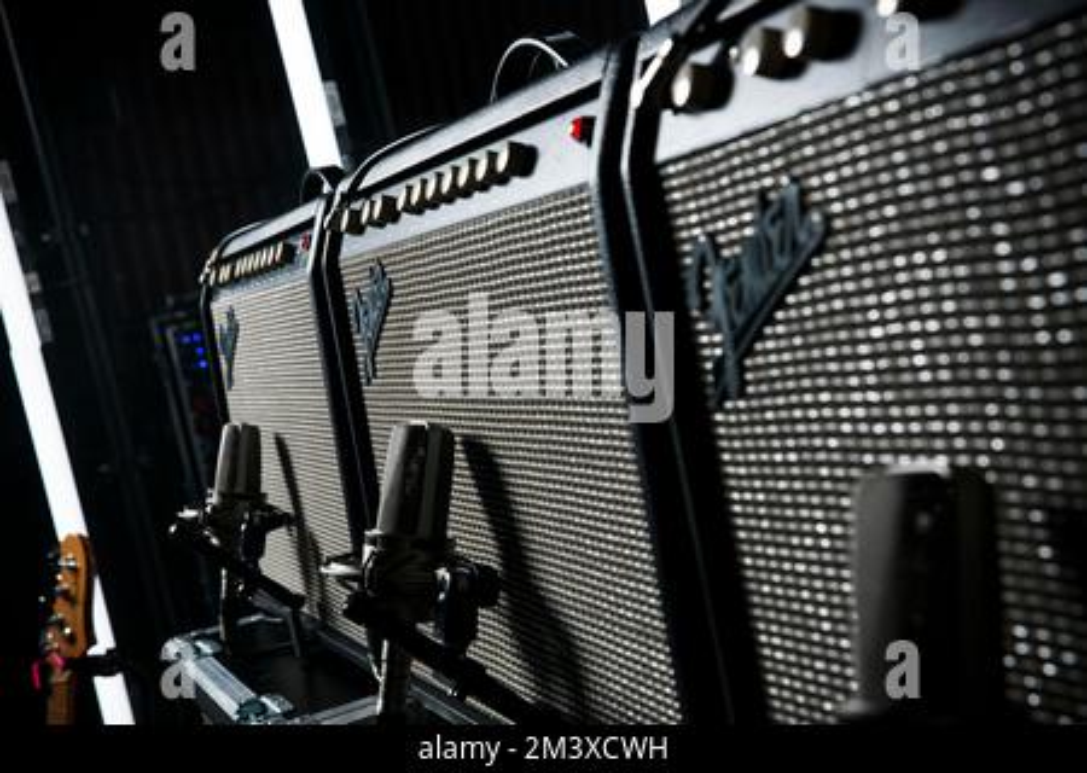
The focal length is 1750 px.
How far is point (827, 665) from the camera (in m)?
0.809
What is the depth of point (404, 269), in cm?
112.2
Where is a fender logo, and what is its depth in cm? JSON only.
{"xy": [752, 279], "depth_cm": 80.2}
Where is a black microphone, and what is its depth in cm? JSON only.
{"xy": [409, 544], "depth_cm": 105.1}
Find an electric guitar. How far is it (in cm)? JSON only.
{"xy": [66, 626], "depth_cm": 220.5}
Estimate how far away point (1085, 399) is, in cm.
68.7
